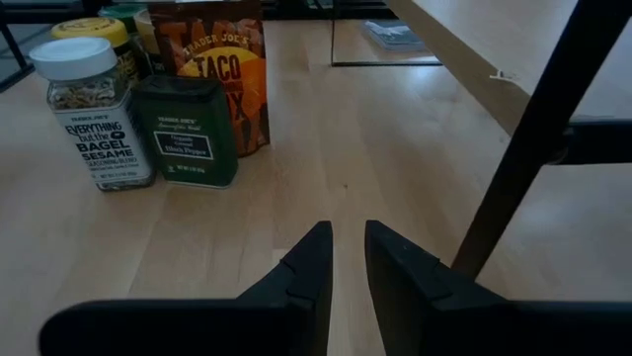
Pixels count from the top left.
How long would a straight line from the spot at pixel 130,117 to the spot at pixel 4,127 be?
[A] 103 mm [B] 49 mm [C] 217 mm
C
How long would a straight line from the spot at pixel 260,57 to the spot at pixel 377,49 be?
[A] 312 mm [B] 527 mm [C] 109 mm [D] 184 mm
A
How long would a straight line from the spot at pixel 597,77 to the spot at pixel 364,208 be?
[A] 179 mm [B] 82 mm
A
